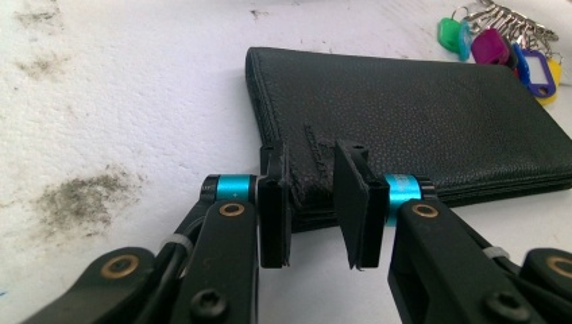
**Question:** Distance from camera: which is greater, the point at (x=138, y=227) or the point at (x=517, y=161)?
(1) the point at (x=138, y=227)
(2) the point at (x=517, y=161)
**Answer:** (2) the point at (x=517, y=161)

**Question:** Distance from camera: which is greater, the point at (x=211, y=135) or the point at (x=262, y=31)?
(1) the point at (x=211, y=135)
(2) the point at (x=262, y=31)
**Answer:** (2) the point at (x=262, y=31)

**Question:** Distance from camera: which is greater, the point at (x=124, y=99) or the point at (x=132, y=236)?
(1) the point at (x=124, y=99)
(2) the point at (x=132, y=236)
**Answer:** (1) the point at (x=124, y=99)

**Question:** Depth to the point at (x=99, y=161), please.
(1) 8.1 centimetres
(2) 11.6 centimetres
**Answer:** (2) 11.6 centimetres

